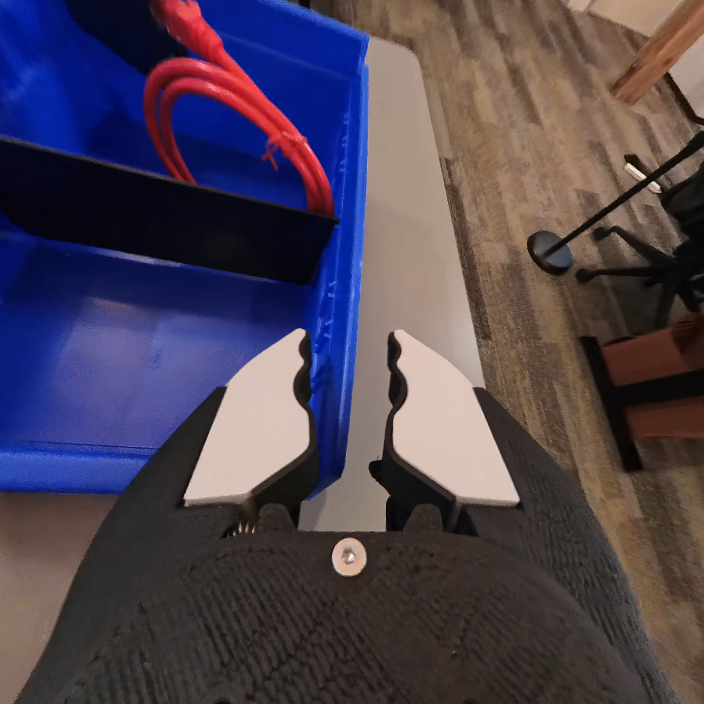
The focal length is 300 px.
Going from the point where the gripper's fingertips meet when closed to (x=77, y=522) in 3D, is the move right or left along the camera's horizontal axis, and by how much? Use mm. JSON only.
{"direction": "left", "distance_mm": 146}

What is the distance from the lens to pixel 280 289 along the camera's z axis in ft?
0.761

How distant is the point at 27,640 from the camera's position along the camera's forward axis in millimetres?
139

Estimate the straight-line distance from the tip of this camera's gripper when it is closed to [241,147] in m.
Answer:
0.229

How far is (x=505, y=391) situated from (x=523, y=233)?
2.805 feet

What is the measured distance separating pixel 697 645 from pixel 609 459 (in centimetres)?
60.8

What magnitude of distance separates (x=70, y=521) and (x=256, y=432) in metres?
0.163

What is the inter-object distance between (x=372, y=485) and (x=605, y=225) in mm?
2200

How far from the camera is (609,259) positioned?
5.152 feet

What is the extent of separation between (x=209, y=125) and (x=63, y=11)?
3.60 inches

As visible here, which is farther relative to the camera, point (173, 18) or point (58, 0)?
point (58, 0)

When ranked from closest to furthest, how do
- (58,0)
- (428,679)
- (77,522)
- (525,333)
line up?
(428,679), (77,522), (58,0), (525,333)

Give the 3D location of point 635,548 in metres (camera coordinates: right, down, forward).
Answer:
(1.006, 0.698, 1.048)

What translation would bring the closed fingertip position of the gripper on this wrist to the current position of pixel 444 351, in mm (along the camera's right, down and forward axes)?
(81, 8, 110)

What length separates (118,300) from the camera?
0.198 m

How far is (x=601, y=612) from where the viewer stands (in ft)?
0.154

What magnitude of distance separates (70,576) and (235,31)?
0.338m

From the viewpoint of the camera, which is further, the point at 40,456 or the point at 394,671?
the point at 40,456

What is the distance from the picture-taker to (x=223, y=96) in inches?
5.39

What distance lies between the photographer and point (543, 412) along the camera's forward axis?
1.138m

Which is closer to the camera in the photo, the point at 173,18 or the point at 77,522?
the point at 173,18

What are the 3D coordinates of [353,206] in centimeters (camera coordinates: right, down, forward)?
(0.1, -7.4, 15.0)

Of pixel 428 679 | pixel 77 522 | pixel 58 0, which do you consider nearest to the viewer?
pixel 428 679

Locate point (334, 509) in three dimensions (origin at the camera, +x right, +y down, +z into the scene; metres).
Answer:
(-0.011, 0.102, 0.192)

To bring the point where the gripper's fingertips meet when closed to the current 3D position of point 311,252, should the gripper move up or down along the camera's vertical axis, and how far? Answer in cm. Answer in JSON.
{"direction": "up", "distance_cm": 5.7}

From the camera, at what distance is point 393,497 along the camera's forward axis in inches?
3.04

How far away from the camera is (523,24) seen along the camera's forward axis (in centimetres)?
234.2
